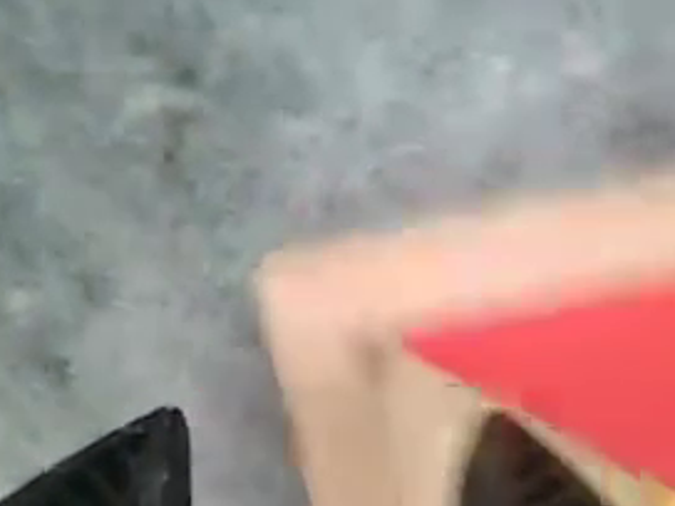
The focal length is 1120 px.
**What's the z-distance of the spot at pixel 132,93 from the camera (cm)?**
About 12 cm from the camera.

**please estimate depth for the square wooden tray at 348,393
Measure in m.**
Its depth is about 0.13 m.

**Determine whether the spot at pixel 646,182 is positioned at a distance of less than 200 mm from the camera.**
yes

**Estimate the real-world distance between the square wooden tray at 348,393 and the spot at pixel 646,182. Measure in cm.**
I get 4 cm.

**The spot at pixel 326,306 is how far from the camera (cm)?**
Its depth is about 13 cm.

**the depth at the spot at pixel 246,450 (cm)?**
Maybe 14 cm.

